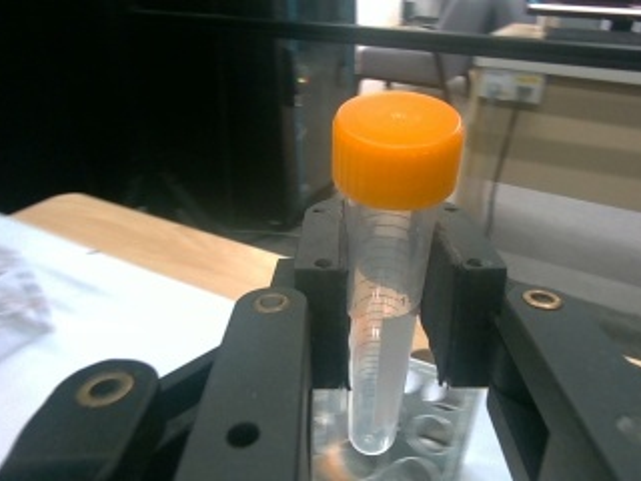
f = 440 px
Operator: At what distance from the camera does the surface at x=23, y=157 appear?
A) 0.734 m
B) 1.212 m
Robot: B
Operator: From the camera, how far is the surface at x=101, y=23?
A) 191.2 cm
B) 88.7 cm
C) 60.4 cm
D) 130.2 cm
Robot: D
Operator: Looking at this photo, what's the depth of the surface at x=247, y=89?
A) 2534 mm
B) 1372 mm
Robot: B
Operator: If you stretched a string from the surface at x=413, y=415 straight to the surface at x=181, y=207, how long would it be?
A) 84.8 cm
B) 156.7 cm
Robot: B
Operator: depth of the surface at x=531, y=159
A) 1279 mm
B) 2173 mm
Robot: A
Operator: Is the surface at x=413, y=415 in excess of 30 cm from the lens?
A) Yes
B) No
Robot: B
